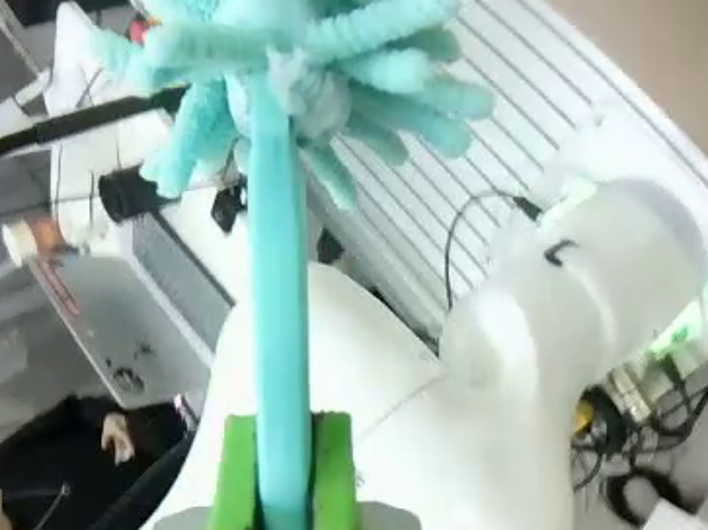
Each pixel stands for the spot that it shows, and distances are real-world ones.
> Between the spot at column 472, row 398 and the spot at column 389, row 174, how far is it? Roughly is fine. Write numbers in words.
Eighteen inches
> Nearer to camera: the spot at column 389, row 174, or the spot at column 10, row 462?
The spot at column 389, row 174
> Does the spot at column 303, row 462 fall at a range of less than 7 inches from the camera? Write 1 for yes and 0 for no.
1
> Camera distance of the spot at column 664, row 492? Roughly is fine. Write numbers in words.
Fifty-nine inches
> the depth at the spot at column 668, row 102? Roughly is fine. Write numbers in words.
Sixteen inches
